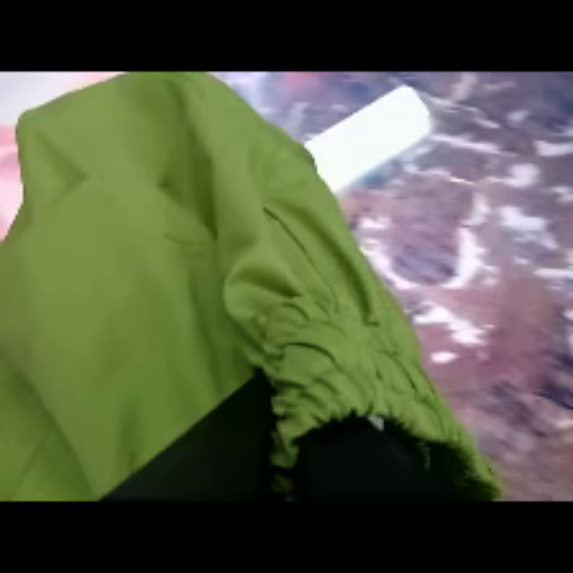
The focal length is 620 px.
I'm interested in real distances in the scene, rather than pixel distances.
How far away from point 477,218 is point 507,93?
90 mm

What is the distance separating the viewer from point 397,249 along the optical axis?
0.381 m

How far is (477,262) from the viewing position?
14.80 inches

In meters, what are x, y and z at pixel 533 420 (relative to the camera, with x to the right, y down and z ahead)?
(0.153, 0.072, 0.354)

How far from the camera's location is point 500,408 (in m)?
0.357

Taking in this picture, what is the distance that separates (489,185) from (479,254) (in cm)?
4.6

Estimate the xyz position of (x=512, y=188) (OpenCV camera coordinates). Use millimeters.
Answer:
(154, -68, 385)

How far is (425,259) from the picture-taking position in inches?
14.90

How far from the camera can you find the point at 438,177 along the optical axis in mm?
389

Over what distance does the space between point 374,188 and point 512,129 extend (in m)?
0.097

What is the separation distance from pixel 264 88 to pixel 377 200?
0.109 metres

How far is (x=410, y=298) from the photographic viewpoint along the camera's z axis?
374 millimetres

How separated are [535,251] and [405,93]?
0.434 ft

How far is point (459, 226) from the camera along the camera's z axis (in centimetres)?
38.2

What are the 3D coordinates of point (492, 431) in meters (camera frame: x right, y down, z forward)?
(0.130, 0.078, 0.355)

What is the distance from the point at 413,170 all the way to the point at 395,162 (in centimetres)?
1.2

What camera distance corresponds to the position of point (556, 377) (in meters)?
0.358

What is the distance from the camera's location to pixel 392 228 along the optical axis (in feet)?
1.260
